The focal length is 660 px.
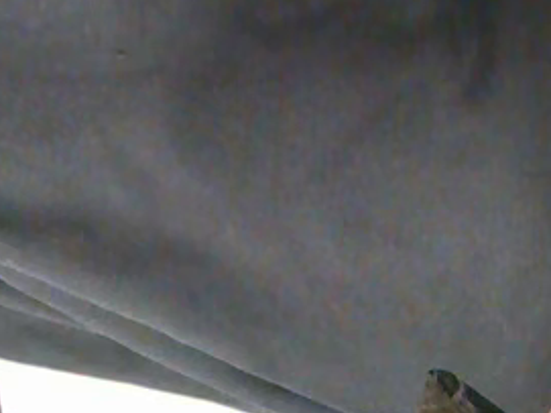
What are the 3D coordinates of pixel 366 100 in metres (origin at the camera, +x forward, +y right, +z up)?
(0.175, 0.023, 0.028)

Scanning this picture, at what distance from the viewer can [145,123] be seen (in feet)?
0.551

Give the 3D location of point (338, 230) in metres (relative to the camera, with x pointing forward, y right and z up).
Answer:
(0.181, 0.016, -0.006)

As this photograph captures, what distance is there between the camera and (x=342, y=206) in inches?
7.06

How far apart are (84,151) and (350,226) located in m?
0.074

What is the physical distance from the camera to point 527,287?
0.192m

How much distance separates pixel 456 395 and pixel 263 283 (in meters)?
0.094

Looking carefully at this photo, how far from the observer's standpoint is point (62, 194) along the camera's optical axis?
0.171 metres

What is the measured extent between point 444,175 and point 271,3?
0.064 meters

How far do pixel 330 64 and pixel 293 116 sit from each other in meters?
0.017

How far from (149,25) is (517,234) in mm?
113

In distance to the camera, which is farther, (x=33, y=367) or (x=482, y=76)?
(x=33, y=367)

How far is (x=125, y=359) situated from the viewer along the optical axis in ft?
0.660

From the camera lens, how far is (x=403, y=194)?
18.0cm

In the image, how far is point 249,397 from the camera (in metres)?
0.199

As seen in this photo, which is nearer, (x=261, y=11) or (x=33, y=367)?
(x=261, y=11)

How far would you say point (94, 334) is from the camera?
0.646 ft

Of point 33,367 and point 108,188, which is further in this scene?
point 33,367

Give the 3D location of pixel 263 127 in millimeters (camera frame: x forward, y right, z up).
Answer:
(173, -4, 21)

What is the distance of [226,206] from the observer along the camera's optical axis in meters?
0.175

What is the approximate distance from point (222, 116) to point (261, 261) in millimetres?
41
